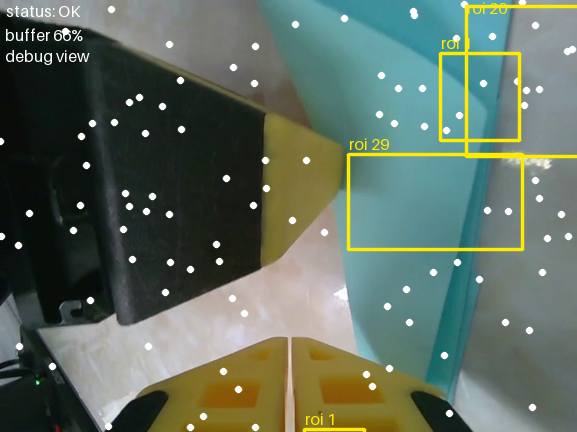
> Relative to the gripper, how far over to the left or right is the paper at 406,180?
right 3.1 centimetres
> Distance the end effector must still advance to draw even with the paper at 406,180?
2.2 centimetres
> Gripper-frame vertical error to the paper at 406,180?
up 4.0 centimetres
